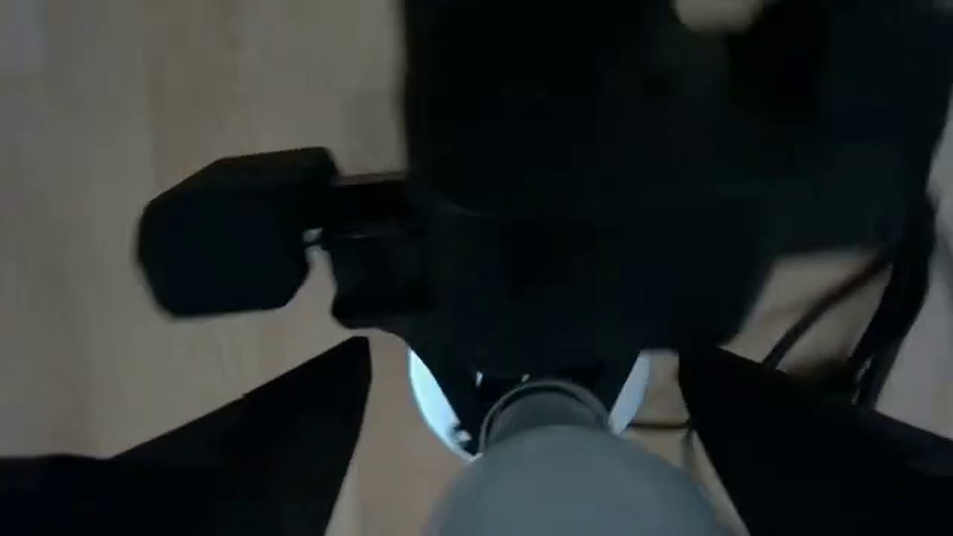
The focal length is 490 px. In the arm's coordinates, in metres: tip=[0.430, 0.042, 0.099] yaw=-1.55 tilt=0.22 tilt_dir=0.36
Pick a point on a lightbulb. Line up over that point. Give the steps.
Lightbulb: pixel (581, 477)
Going straight down, the gripper lands at: (521, 278)
Gap right in the image: about 0.009 m
Gap up in the image: about -0.010 m
Image right, in the arm's axes = (cos(yaw), sin(yaw)) = (cos(-1.55), sin(-1.55)) = (0.021, -1.000)
Image up, in the arm's axes = (-sin(yaw), cos(yaw)) = (1.000, 0.021)
Move = gap right * image right + gap up * image up = 0.009 * (0.021, -1.000) + (-0.010) * (1.000, 0.021) = (-0.010, -0.009) m
New position = tip + move = (0.430, 0.042) + (-0.010, -0.009) = (0.420, 0.033) m
Distance to move = sqrt((-0.010)^2 + (-0.009)^2) = 0.013 m
Lined up before the move (within 0.02 m)? 0.013 < 0.02, so yes
